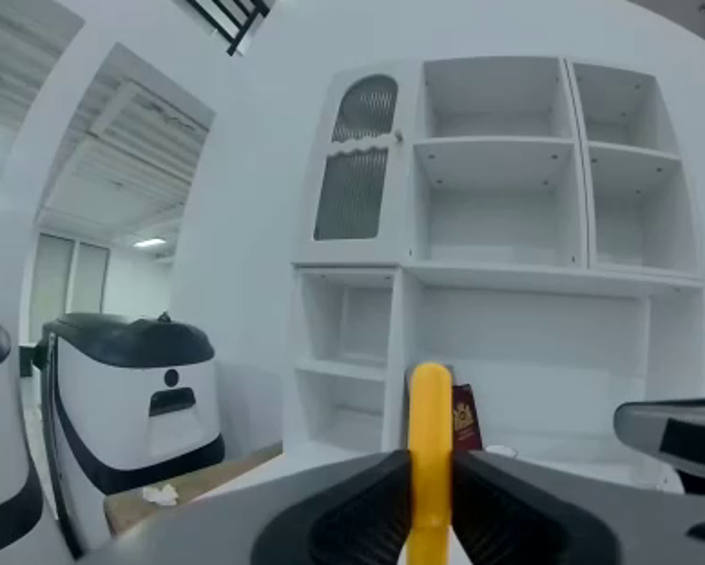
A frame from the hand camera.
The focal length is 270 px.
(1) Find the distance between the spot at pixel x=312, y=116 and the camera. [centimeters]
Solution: 123.2cm
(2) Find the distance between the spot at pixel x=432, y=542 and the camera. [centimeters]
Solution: 7.9cm
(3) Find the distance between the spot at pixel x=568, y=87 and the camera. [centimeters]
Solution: 50.1cm
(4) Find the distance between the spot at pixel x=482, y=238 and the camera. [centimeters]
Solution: 76.7cm
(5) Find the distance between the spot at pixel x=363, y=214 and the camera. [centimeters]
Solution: 67.9cm
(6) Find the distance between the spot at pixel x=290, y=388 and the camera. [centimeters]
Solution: 71.8cm
